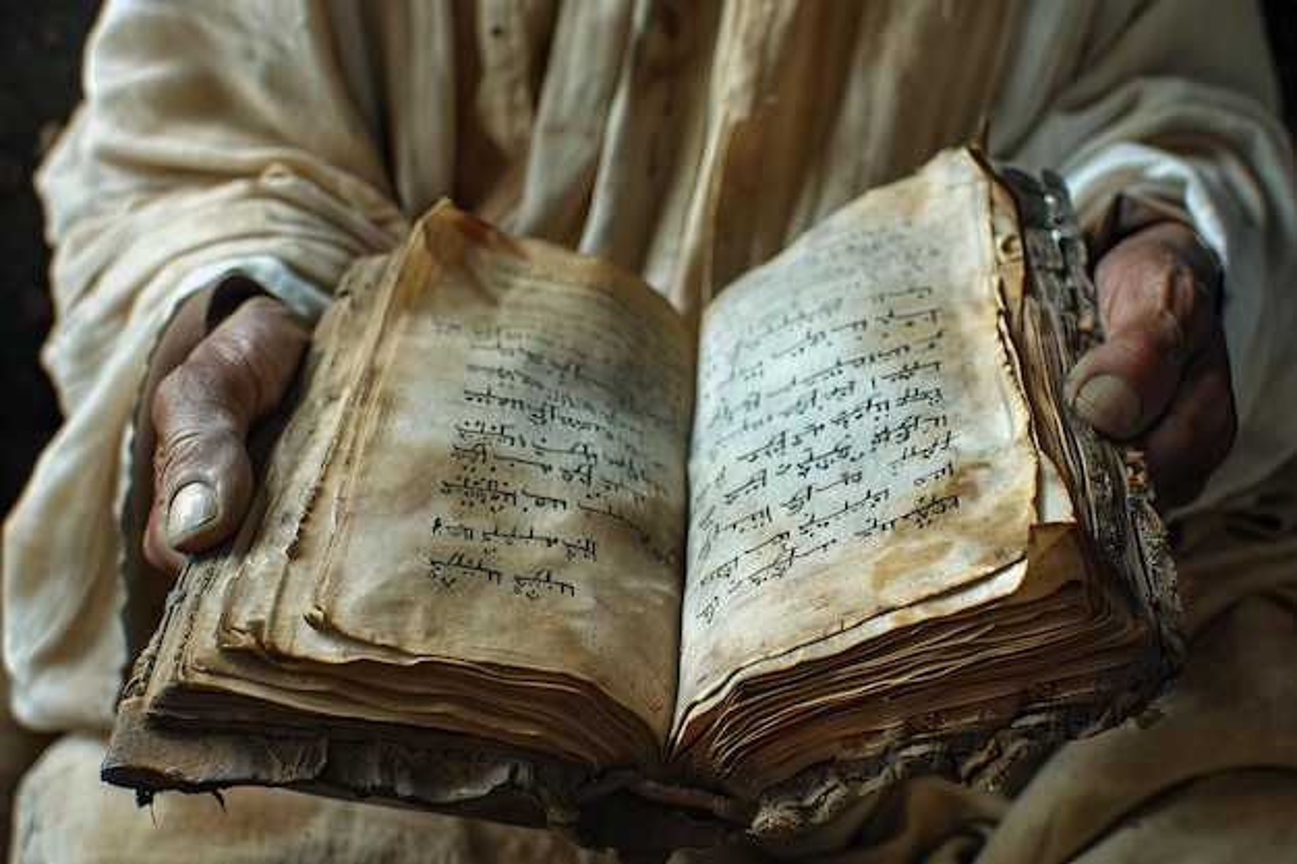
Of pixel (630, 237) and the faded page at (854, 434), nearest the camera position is the faded page at (854, 434).
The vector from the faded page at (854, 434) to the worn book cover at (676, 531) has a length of 5.8 cm.
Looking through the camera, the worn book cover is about 66.0 cm away.
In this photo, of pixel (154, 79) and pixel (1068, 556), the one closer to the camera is pixel (1068, 556).
